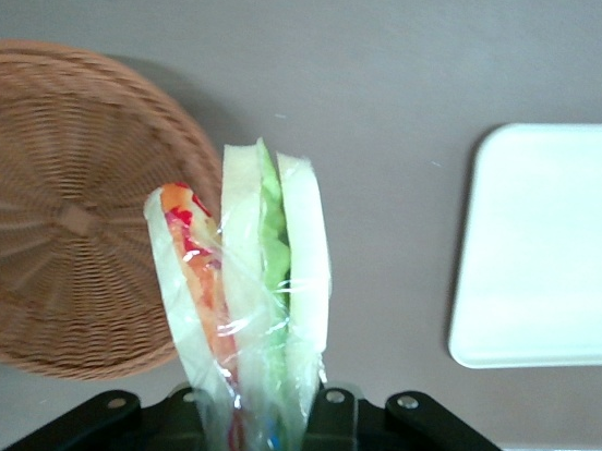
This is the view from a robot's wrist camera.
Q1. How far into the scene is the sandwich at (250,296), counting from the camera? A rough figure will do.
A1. Looks like 5 inches.

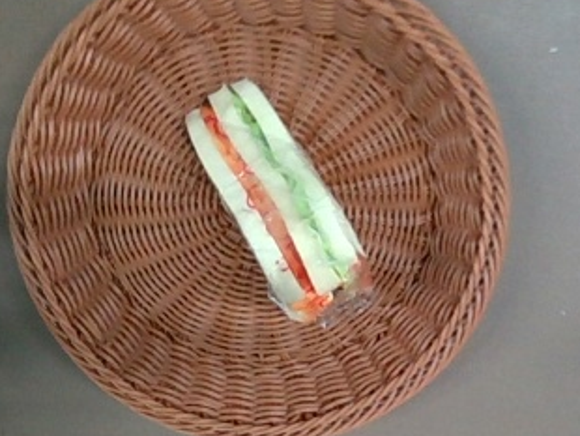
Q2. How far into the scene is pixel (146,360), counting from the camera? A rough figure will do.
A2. Looks like 19 inches.

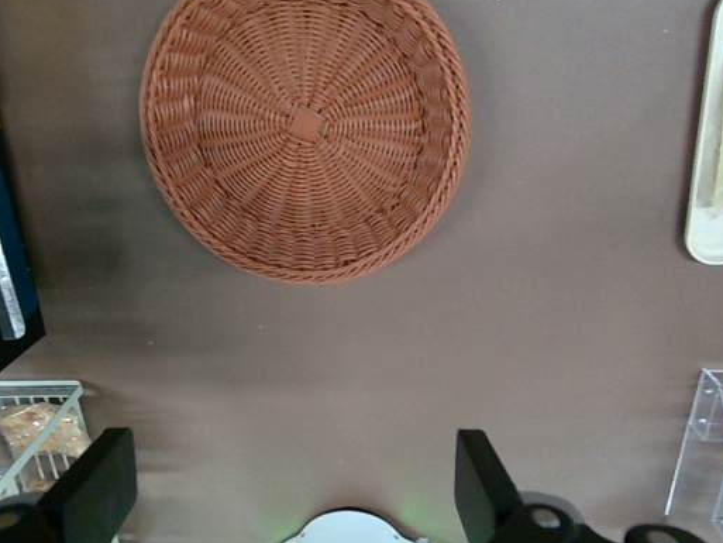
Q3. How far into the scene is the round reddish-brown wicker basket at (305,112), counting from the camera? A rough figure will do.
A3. Looks like 20 inches.

